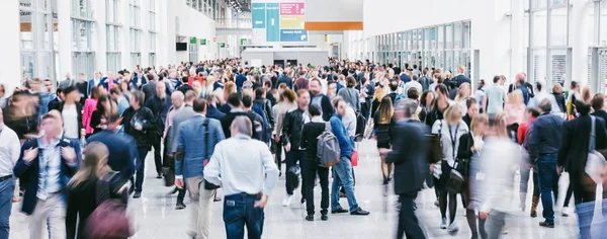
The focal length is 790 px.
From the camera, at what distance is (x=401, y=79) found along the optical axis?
20.4 m

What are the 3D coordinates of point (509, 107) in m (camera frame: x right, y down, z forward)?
(2.91, -0.16, 11.16)

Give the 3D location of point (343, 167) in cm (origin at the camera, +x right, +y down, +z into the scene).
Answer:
(53, 63, 1037)

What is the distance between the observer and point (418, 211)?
10523mm

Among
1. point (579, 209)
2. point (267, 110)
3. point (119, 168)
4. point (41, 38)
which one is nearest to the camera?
point (579, 209)

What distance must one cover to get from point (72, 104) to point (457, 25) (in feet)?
59.0

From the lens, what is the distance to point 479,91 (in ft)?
51.1

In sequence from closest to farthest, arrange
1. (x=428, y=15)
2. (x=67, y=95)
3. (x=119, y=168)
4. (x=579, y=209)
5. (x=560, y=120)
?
1. (x=579, y=209)
2. (x=119, y=168)
3. (x=560, y=120)
4. (x=67, y=95)
5. (x=428, y=15)

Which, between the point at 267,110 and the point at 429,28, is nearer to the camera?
the point at 267,110

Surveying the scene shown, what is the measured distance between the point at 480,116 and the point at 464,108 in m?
3.05

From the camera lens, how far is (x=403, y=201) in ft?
25.2

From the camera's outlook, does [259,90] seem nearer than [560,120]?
No

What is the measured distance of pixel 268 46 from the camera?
46781 mm

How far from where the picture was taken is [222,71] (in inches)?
919

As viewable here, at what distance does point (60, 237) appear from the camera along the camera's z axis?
288 inches

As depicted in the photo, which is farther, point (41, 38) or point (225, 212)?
point (41, 38)

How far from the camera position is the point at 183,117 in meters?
10.1

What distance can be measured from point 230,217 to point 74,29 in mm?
21182

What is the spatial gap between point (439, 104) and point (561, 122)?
1.84 m

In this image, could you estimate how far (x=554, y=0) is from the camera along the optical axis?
1923 cm

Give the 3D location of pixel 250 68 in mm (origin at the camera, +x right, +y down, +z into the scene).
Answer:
(-2251, -2166, 33438)

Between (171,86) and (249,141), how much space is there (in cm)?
1165

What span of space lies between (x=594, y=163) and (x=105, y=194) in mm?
3760
